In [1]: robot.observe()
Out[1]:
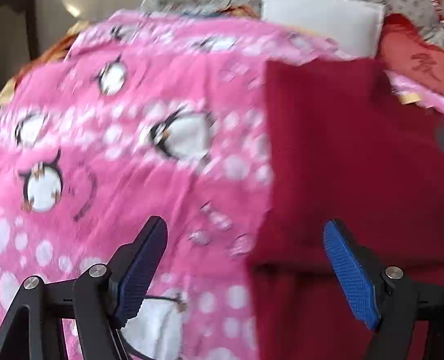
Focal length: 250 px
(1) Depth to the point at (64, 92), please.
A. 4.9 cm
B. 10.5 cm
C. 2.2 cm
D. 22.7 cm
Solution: D. 22.7 cm
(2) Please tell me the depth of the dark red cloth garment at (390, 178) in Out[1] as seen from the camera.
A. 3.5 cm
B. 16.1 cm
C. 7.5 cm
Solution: B. 16.1 cm
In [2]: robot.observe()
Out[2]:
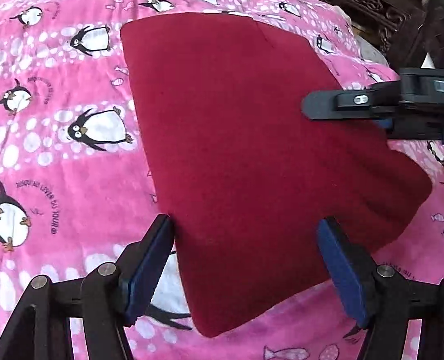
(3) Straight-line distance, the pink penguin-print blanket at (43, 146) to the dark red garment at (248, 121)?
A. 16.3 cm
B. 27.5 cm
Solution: A. 16.3 cm
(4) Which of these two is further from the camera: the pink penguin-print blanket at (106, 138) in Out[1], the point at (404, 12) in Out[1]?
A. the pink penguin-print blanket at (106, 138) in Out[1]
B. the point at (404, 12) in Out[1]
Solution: B. the point at (404, 12) in Out[1]
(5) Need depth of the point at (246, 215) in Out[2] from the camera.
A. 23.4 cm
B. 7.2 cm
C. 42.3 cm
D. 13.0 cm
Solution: D. 13.0 cm
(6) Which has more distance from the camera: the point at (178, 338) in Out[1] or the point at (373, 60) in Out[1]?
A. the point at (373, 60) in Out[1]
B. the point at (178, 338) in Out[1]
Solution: A. the point at (373, 60) in Out[1]
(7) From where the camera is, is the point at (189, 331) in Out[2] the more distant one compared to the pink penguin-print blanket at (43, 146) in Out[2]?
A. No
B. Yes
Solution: A. No
